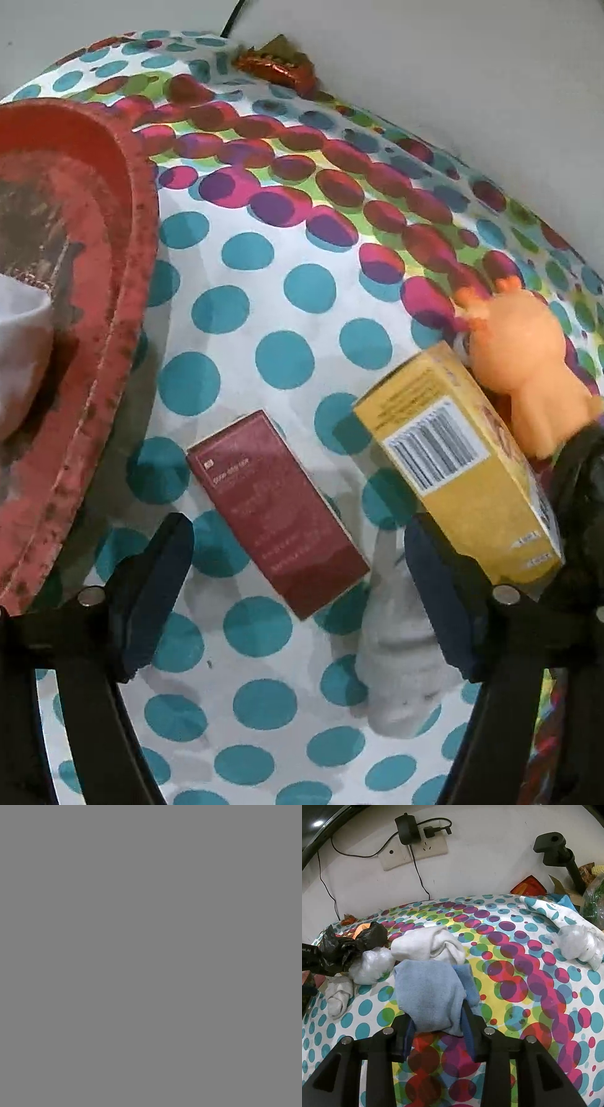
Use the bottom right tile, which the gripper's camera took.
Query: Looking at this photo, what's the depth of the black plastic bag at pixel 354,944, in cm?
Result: 13.3
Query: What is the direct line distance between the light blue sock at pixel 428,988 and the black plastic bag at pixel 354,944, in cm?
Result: 10.4
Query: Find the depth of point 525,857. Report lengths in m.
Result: 0.236
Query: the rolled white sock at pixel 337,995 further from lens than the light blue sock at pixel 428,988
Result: Yes.
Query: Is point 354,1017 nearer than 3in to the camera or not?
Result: No.
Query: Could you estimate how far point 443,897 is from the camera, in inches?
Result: 13.5
